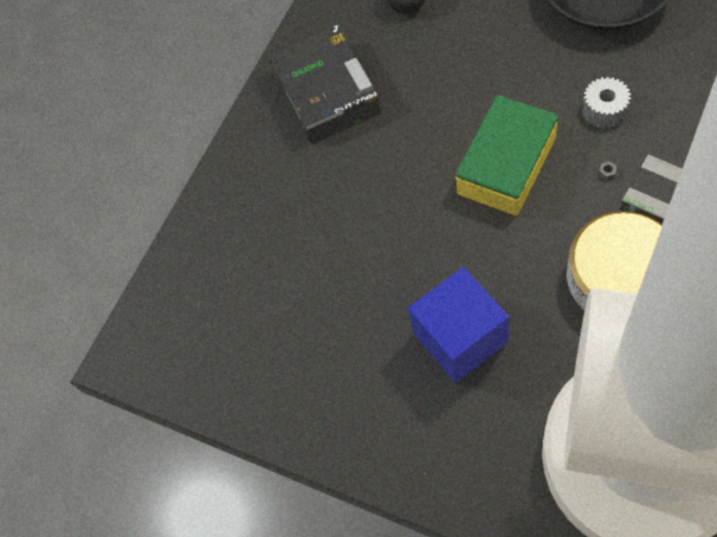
**How far into the scene is the cube at (459, 324), counting from the camera?
[A] 2.16 m [B] 0.62 m [C] 1.16 m**
B

**How far away from the viewer does the sponge at (506, 154) sit?
[A] 0.70 m [B] 0.39 m**
A

**Range to the gear at (606, 103)?
[A] 0.41 m [B] 0.73 m [C] 1.27 m**
B

**how far between the sponge at (506, 154) and the box at (324, 84)
[A] 0.10 m [B] 0.31 m [C] 0.18 m**
C

**Depth to the box at (324, 84), please.
[A] 1.21 m [B] 0.77 m**
B

